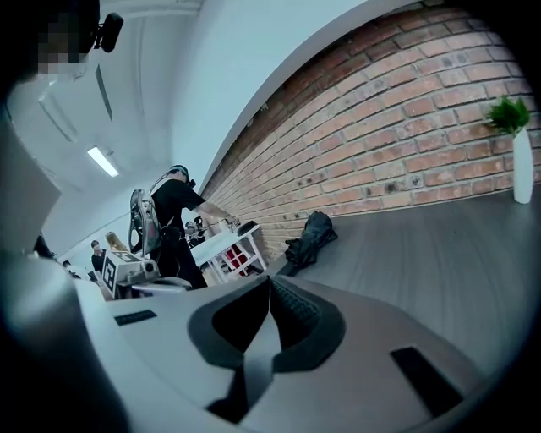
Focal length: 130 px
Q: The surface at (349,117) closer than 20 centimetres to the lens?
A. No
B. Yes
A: A. No
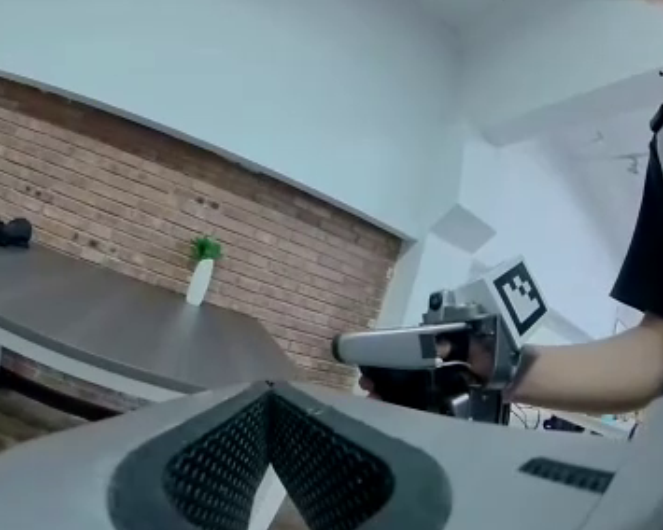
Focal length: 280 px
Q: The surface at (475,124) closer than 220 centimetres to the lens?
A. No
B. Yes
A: B. Yes
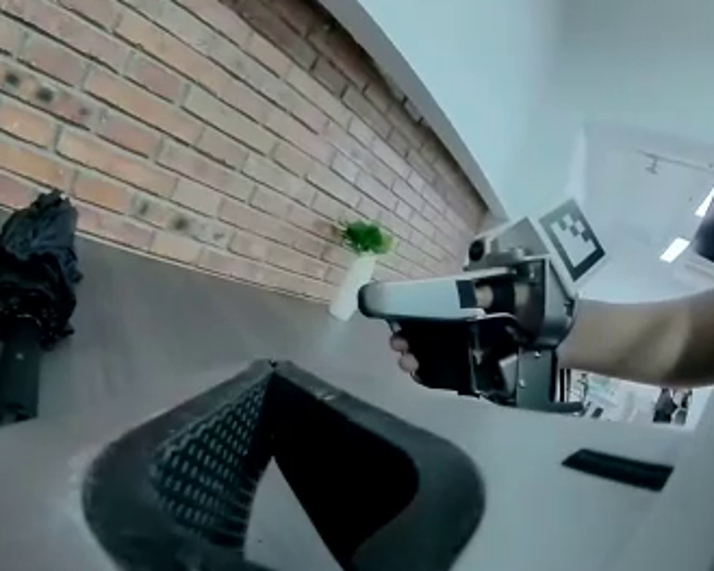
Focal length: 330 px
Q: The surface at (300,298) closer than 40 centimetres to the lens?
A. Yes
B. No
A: B. No
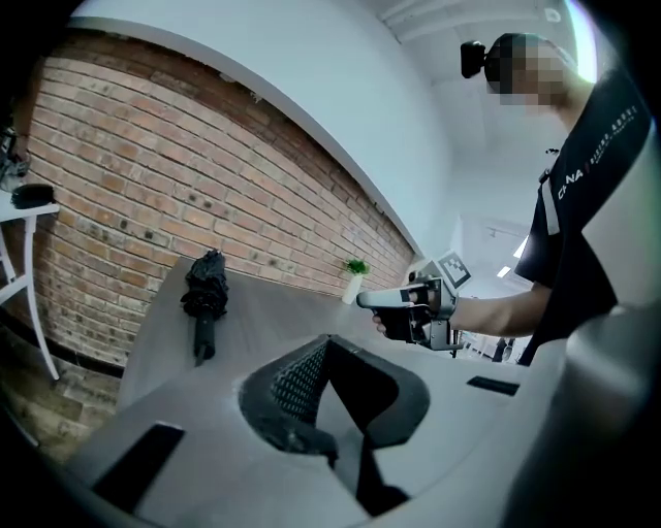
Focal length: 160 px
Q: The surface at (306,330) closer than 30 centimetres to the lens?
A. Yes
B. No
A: B. No
